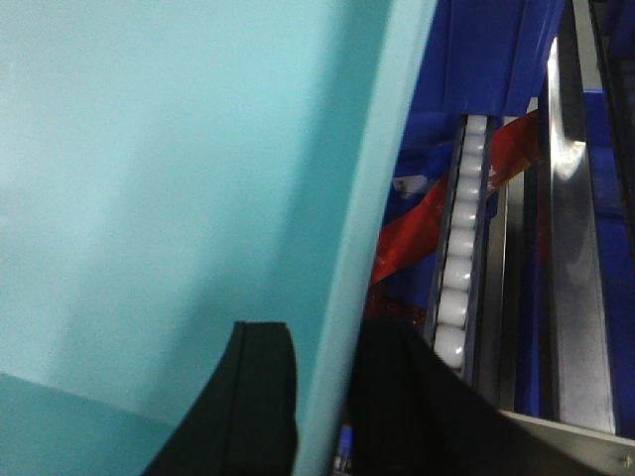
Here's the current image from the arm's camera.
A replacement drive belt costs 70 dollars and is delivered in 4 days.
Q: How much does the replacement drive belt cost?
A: The replacement drive belt costs 70 dollars.
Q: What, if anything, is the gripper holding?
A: Nothing that can be seen
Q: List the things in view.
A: Teal plastic surface, black gripper fingers, white rollers, metal rails, red strip, blue surfaces
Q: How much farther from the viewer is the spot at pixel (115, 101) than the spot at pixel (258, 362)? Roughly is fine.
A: 121mm
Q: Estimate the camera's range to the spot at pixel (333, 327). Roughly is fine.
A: 100mm
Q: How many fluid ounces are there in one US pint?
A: There are 16 US fluid ounces in one US pint.
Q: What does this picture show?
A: A close-up view past a large, smooth teal plastic surface, with dark gripper fingers at the bottom and a row of white rollers, metal rails and a red strip against blue on the right.
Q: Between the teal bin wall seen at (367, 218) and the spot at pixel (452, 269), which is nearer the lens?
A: the teal bin wall seen at (367, 218)
